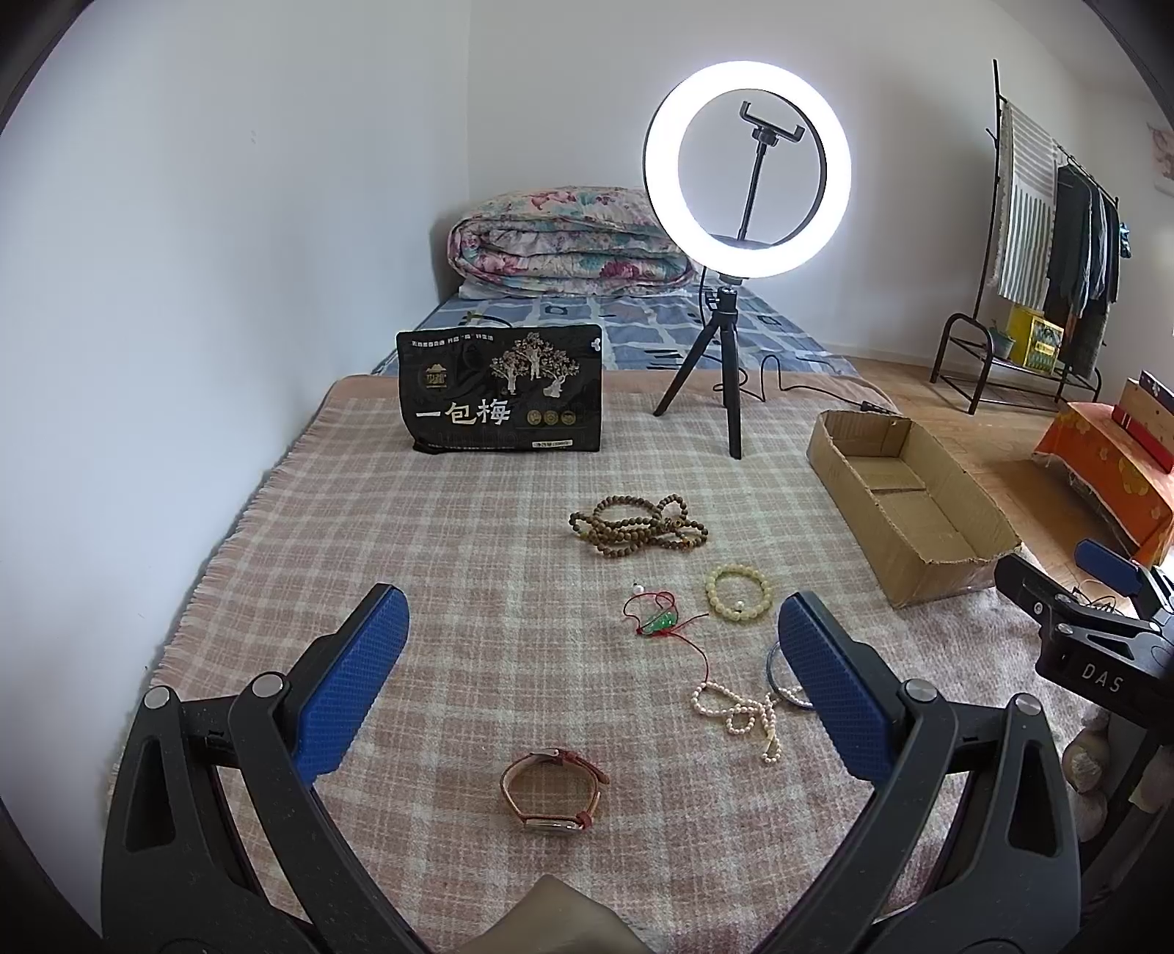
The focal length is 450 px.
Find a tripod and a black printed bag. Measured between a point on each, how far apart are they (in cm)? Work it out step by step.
Tripod: pixel (734, 368), depth: about 52.0 cm
Black printed bag: pixel (500, 397), depth: about 50.5 cm
Offset in the image plane: about 28.0 cm
Depth offset = 52.0 - 50.5 = 1.5 cm
Distance = sqrt(offset in the image plane^2 + depth offset^2) = sqrt(28.0^2 + 1.5^2) = 28.0 cm
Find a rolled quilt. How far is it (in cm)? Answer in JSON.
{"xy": [573, 243], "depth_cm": 116.2}
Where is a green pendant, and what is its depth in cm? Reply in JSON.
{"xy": [661, 622], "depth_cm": 32.8}
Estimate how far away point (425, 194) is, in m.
1.003
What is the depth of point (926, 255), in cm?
154.5
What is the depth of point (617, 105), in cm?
129.2
